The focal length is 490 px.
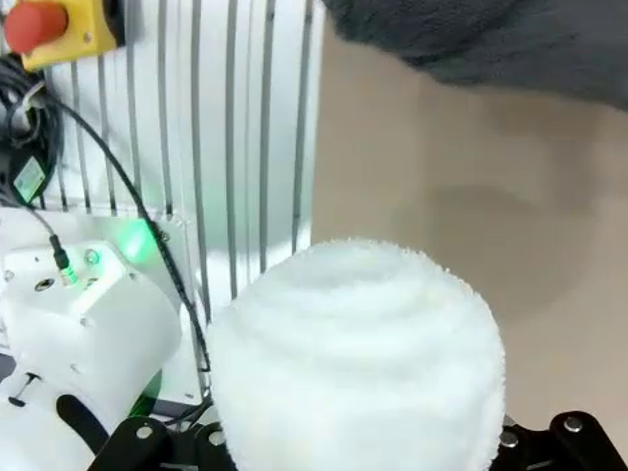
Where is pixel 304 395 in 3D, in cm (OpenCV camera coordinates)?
(-0.2, 2.8, 8.1)

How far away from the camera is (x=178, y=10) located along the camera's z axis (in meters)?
0.352

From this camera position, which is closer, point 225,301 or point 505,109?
point 505,109

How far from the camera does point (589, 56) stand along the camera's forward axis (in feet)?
0.462

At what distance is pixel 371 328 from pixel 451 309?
0.058 feet

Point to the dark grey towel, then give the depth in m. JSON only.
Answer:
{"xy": [557, 12], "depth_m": 0.131}

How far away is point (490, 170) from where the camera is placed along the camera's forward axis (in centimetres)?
23.3

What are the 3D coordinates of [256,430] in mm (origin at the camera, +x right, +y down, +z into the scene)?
(-11, 36, 85)

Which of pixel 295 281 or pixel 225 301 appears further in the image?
pixel 225 301

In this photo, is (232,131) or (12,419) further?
(232,131)

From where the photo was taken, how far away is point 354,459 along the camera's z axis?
0.078m

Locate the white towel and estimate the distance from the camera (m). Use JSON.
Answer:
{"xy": [356, 382], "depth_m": 0.082}

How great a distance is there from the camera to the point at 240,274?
457 millimetres

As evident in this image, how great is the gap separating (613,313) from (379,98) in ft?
0.643

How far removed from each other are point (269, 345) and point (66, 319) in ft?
1.231

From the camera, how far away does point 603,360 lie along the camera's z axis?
0.909 ft

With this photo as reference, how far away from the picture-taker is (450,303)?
0.096 m

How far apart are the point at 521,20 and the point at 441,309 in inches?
4.09

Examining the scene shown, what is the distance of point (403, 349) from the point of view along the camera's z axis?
0.284ft
